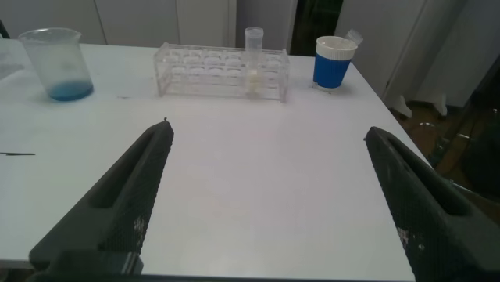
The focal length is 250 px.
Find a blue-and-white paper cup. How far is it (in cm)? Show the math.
Position in the image: (336, 48)
Edges: (318, 85), (340, 36)
Size in pixels = √((340 − 318)² + (85 − 36)²) = 54 px
Actual size ≈ 10.3 cm
Depth = focal length × actual size / size in pixels = 250 × 10.3 / 54 = 47.7 cm
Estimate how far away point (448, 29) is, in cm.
154.5
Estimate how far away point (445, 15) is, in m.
1.438
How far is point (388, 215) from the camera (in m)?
0.299
